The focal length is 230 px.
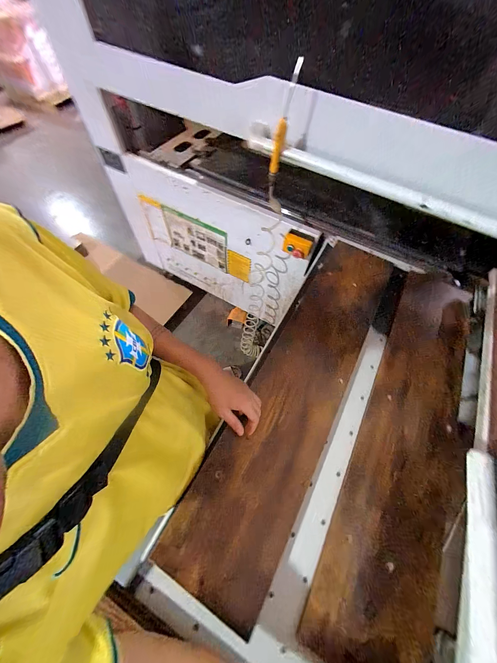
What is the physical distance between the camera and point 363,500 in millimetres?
495

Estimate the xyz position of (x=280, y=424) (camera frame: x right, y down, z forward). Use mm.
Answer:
(73, 214, 531)

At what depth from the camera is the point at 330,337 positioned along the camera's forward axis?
2.148ft

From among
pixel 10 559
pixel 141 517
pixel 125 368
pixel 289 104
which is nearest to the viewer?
pixel 10 559

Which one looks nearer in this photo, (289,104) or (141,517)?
(141,517)

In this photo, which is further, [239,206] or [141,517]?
[239,206]

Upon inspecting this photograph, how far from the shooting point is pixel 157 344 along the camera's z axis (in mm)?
446

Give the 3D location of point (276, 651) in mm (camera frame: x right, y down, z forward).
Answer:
(47, 547, 396)

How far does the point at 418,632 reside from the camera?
396 mm

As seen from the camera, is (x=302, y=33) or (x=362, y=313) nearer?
(x=302, y=33)

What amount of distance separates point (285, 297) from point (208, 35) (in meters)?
0.961

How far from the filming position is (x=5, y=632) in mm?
175

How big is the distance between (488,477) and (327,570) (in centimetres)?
33.6

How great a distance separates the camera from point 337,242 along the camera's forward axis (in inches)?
34.36

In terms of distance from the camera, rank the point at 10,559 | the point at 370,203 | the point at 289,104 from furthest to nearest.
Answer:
the point at 370,203
the point at 289,104
the point at 10,559

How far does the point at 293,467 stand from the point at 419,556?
27.5 cm

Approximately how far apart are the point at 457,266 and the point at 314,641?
1.150 m

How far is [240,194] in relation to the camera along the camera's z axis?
98.2 centimetres

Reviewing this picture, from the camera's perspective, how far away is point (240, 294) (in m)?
1.483

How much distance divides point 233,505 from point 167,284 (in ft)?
4.929

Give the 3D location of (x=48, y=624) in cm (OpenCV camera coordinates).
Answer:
(-17.6, 25.7, 20.3)

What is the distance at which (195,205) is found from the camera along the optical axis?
1.070 m

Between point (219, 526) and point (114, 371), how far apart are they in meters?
0.402
